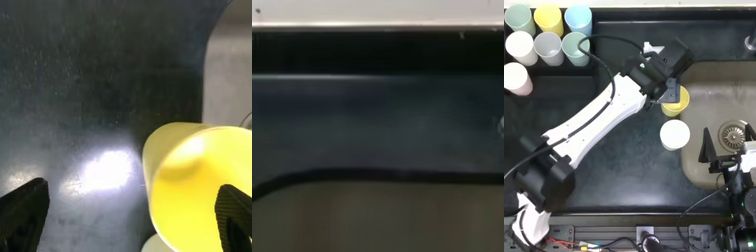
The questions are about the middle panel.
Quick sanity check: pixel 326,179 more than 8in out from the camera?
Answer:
Yep
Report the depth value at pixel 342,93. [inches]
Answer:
18.6
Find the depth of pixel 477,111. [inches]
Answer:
17.8
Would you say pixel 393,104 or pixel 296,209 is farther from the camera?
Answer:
pixel 393,104
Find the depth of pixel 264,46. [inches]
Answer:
19.0
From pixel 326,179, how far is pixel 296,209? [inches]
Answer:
1.1
